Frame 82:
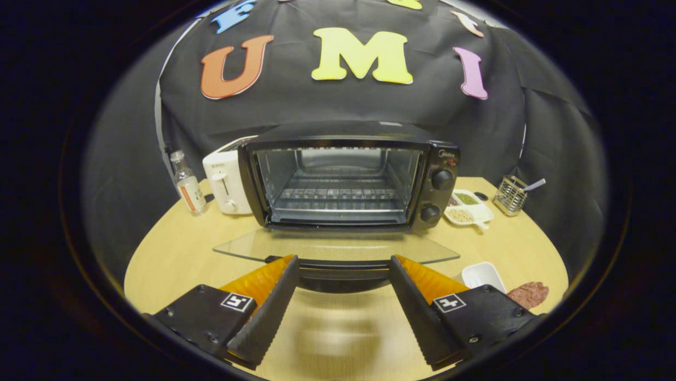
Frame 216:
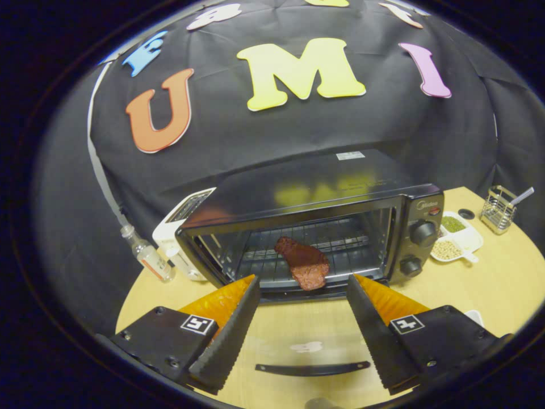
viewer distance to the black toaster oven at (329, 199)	18.1 cm
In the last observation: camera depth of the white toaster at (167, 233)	29.7 cm
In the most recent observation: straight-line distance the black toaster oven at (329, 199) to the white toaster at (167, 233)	29.1 cm
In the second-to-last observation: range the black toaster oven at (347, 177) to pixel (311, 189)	11.3 cm
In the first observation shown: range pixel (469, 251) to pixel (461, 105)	61.6 cm
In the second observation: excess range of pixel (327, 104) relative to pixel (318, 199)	24.0 cm
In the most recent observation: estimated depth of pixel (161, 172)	54.4 cm
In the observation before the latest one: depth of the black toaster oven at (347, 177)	45.2 cm
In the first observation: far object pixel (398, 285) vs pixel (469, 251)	pixel (469, 251)
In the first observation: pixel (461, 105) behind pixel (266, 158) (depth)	20.4 cm
